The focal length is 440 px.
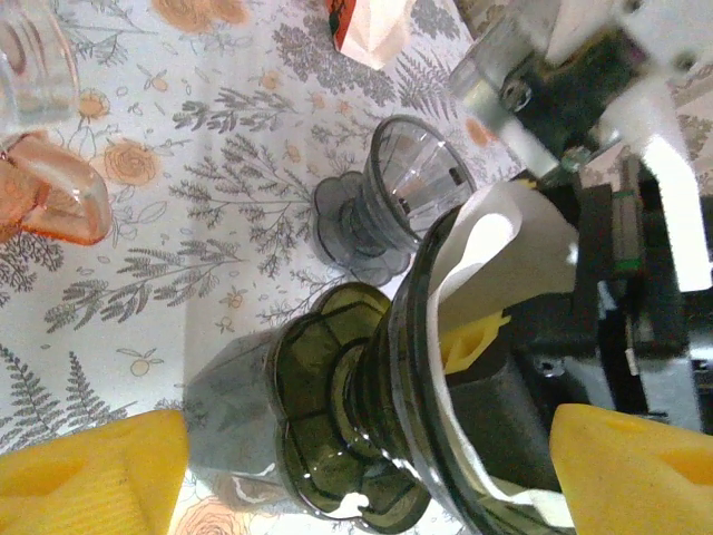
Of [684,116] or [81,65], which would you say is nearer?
[81,65]

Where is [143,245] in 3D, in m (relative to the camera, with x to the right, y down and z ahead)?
(-0.118, -0.012, 0.235)

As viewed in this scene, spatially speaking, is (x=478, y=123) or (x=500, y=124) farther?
(x=478, y=123)

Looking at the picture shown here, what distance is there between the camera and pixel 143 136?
0.843ft

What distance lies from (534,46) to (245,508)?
0.778 ft

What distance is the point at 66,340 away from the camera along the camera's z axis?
198 mm

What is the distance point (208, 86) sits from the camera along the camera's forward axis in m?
0.30

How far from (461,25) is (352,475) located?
2.201 feet

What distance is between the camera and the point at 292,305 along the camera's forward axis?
285mm

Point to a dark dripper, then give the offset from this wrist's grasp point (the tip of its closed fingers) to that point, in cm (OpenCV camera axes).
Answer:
[357, 435], offset (-0.3, 2.8, 6.8)

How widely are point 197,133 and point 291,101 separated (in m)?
0.10

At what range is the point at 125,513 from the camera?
0.07 m

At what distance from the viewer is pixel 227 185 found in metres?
0.28

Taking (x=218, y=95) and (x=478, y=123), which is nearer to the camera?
(x=218, y=95)

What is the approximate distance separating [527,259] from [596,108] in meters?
0.06

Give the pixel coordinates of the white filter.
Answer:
(507, 245)

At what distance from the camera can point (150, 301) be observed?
0.750 ft

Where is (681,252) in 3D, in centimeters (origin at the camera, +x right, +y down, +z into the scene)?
(7.6, -0.4, 10.1)

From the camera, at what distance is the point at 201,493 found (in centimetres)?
21.3
